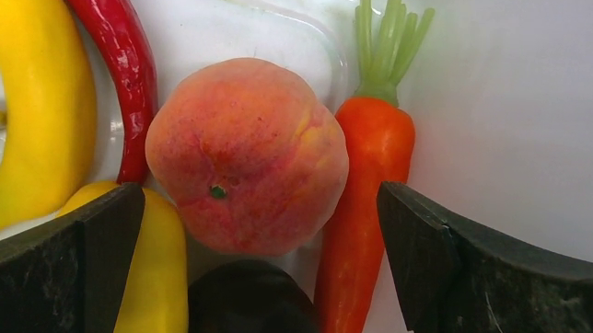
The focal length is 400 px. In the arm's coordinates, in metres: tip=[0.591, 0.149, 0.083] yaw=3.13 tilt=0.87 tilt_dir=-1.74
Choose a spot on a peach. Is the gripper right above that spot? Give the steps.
Peach: at (248, 159)
Where the gripper would land: (260, 188)
Error right in the picture ≈ -0.006 m
Error up in the picture ≈ 0.012 m
Picture right, in the arm's axes = (cos(yaw), sin(yaw)) = (cos(3.13), sin(3.13)) = (-1.000, 0.012)
Picture up, in the arm's axes = (-sin(yaw), cos(yaw)) = (-0.012, -1.000)
Move = error right · picture right + error up · picture up = -0.006 · (-1.000, 0.012) + 0.012 · (-0.012, -1.000) = (0.006, -0.012) m
Target = tip + move = (0.591, 0.149) + (0.006, -0.012) = (0.597, 0.137) m
Distance to move = √(0.006² + (-0.012)²) = 0.013 m
Lined up (within 0.02 m)? 0.013 < 0.02, so yes
